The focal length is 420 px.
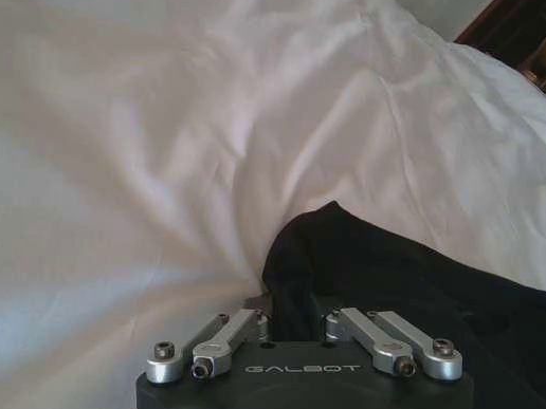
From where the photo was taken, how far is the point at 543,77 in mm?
2173

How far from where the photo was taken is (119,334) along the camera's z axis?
0.443ft

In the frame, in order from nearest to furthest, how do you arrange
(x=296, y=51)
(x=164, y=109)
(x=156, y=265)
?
(x=156, y=265) → (x=164, y=109) → (x=296, y=51)

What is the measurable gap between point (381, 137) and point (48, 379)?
1.124ft

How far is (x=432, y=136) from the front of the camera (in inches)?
19.71

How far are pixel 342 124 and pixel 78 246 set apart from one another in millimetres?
266

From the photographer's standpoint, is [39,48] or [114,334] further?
[39,48]

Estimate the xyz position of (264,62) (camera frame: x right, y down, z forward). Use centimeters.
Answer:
(-0.8, -12.5, 36.9)

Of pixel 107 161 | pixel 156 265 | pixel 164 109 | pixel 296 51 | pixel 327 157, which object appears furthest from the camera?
pixel 296 51

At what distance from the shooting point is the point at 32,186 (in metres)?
0.155

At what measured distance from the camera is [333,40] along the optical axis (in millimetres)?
505

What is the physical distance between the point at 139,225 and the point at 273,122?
16.4cm

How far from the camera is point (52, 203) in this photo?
154 mm

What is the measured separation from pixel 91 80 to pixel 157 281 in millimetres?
131

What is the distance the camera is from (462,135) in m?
0.597

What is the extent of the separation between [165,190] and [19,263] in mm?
70

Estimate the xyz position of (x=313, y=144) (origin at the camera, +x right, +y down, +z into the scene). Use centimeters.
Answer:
(3.0, -4.4, 30.9)

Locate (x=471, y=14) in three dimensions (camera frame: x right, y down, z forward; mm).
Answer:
(1520, -1461, 3220)

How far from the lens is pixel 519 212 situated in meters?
0.511

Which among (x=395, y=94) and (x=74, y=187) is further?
(x=395, y=94)

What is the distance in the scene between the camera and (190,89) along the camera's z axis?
28.4 centimetres

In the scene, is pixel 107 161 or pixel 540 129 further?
pixel 540 129

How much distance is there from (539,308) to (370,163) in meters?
0.167
